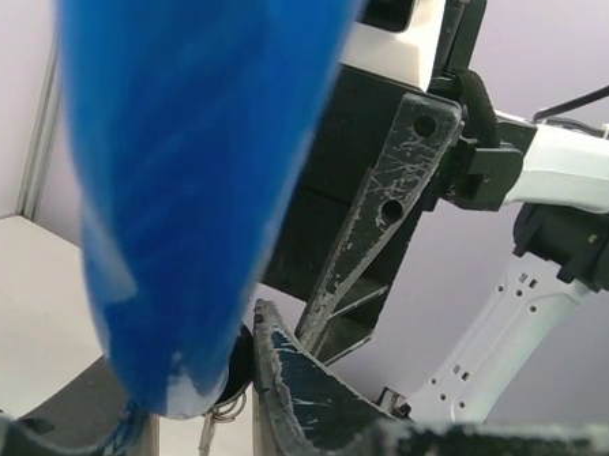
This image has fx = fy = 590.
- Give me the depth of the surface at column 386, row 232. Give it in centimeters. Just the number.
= 21.3
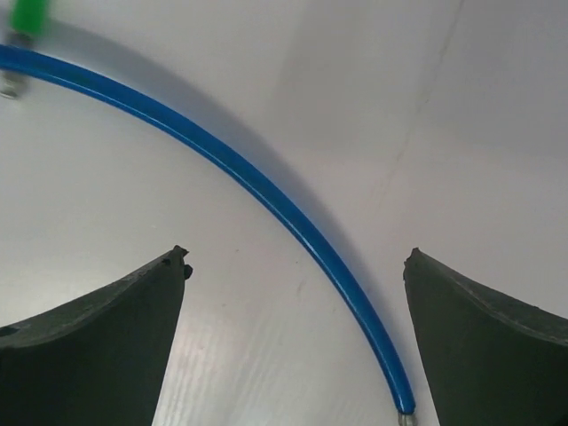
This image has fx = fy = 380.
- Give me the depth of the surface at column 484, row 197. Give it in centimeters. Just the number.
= 19.9
